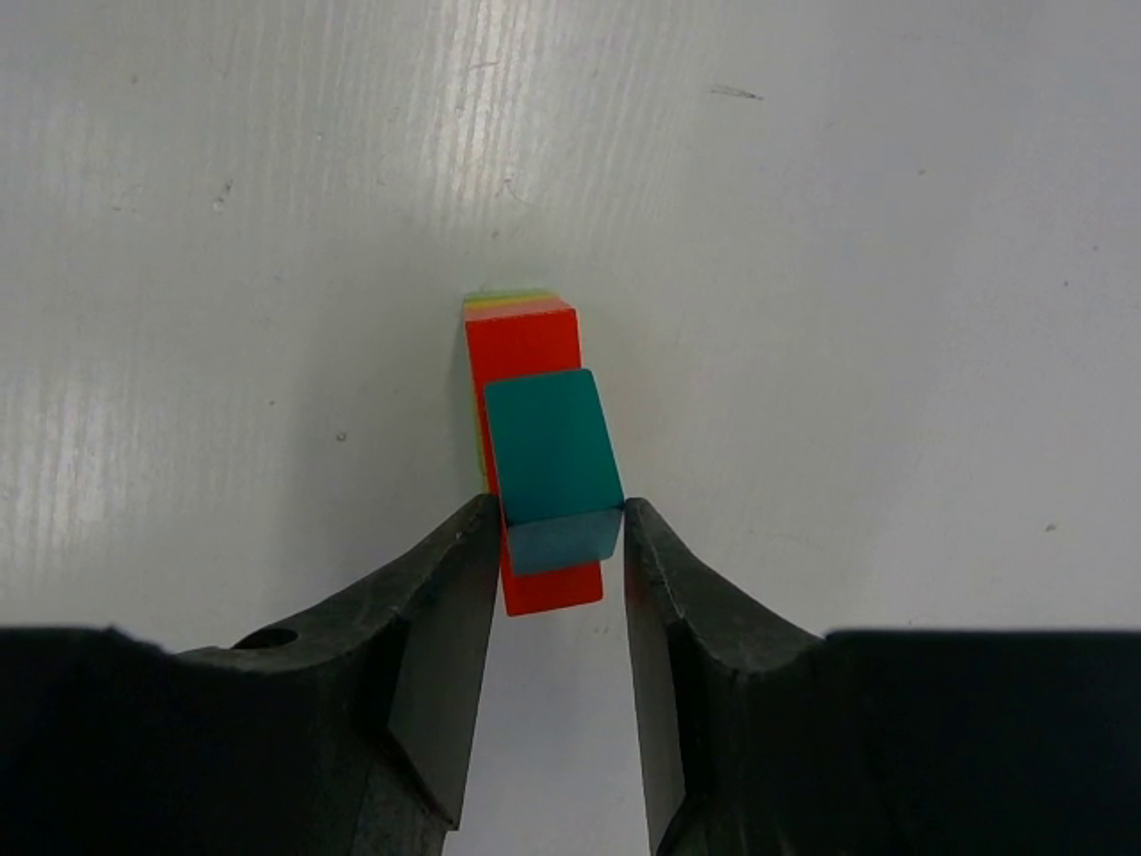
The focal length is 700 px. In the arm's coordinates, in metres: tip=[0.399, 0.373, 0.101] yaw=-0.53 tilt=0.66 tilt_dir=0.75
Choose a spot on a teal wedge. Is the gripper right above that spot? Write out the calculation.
Teal wedge: at (548, 446)
Spot straight below the gripper: (558, 512)
Error right in the image ≈ -0.001 m
Error up in the image ≈ 0.013 m
Image right, in the arm's axes = (cos(yaw), sin(yaw)) = (cos(-0.53), sin(-0.53)) = (0.863, -0.506)
Image up, in the arm's axes = (-sin(yaw), cos(yaw)) = (0.506, 0.863)
Move = error right × image right + error up × image up = -0.001 × (0.863, -0.506) + 0.013 × (0.506, 0.863) = (0.006, 0.012) m
New position = tip + move = (0.399, 0.373) + (0.006, 0.012) = (0.405, 0.385) m
Length of the move = √(0.006² + 0.012²) = 0.013 m
Lined up (within 0.02 m)? 0.013 < 0.02, so yes
